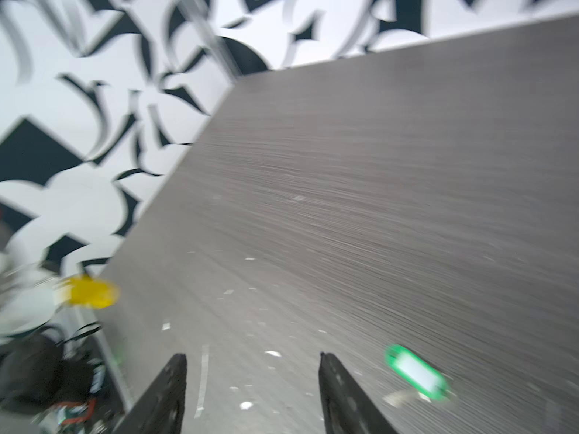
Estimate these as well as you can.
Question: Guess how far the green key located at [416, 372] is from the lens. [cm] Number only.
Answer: 22.1

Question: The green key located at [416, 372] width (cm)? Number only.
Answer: 2.4

